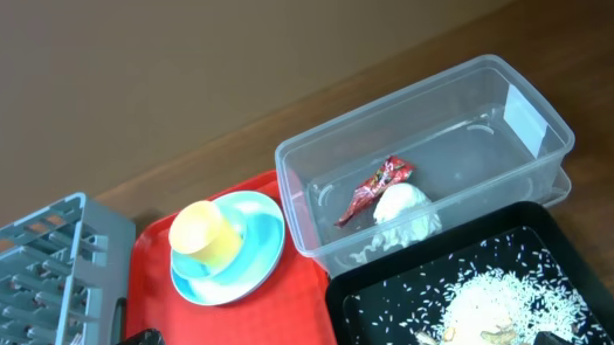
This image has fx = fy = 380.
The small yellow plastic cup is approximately 9.2 centimetres in width.
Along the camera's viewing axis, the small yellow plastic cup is 46.8 centimetres out.
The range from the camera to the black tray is 46.6 centimetres.
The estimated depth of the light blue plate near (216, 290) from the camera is 52.0 centimetres.
